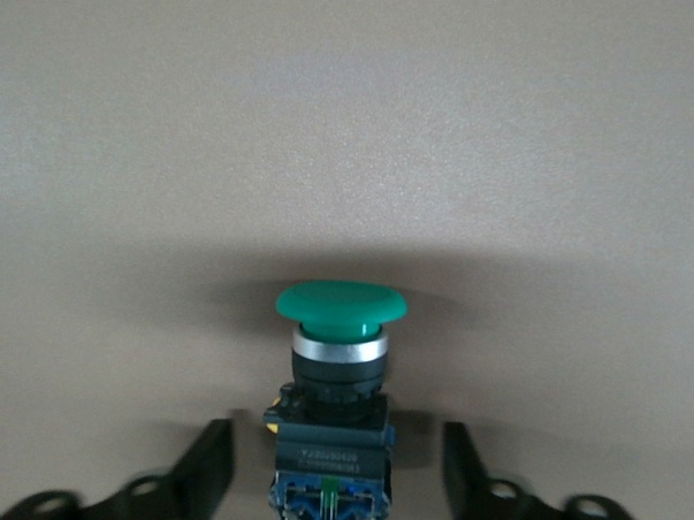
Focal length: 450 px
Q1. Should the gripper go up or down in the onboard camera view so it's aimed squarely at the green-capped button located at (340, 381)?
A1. up

